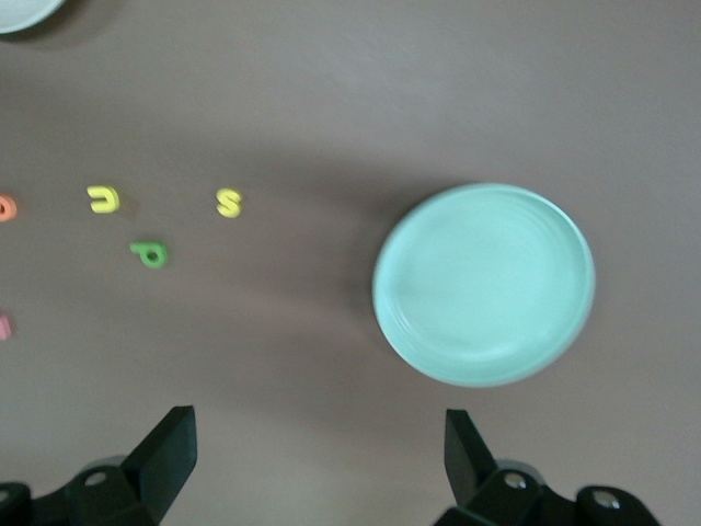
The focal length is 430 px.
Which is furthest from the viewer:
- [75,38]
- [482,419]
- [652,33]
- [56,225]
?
[482,419]

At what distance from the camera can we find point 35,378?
0.481m

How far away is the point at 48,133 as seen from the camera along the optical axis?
0.390 metres

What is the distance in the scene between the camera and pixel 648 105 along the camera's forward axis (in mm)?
356

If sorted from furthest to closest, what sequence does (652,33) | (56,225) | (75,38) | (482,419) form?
(482,419)
(56,225)
(75,38)
(652,33)

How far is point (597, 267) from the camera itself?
15.89 inches

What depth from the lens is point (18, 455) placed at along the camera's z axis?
519mm

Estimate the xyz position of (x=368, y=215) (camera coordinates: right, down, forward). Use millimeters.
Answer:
(14, -46, 399)

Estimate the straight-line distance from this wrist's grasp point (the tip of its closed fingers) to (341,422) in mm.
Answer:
334

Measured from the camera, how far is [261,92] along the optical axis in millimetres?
370

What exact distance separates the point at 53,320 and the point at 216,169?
256 mm

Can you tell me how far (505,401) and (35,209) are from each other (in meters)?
0.522

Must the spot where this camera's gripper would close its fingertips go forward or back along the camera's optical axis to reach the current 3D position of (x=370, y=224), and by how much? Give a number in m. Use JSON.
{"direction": "forward", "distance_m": 0.238}

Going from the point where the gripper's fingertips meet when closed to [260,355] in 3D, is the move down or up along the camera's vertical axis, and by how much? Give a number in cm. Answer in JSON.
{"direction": "down", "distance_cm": 3.8}

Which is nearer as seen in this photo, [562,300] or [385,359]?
[562,300]

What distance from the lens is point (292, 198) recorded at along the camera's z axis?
1.307 ft

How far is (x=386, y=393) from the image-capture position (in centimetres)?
46.1

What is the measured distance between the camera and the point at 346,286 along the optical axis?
16.68 inches

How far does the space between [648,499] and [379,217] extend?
45.7 centimetres

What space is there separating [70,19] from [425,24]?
0.987 ft

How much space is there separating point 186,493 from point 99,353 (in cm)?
21.0

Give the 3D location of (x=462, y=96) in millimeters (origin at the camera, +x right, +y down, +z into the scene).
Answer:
(94, -144, 362)

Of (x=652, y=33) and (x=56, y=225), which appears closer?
(x=652, y=33)

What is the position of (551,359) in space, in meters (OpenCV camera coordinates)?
(0.205, 0.099, 0.437)

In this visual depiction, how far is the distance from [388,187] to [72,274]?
336 mm

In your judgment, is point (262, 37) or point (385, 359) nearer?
point (262, 37)

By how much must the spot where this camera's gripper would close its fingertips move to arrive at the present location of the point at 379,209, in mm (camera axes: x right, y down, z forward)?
(35, -111, 233)
